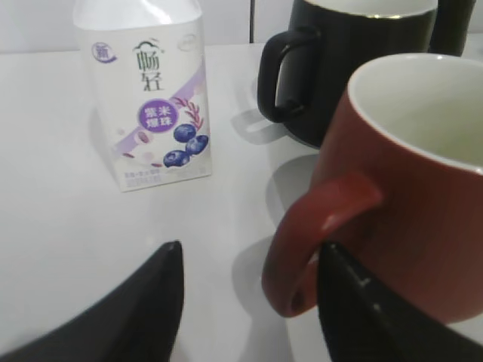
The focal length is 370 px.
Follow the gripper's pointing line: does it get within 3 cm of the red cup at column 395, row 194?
no
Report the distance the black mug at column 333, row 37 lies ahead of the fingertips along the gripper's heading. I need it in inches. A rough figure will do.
4 in
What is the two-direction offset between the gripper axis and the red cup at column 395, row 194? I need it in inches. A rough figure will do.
2 in right and 1 in up
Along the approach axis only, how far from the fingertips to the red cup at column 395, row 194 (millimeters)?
6 mm
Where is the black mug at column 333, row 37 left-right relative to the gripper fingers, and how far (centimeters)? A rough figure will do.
5 cm right
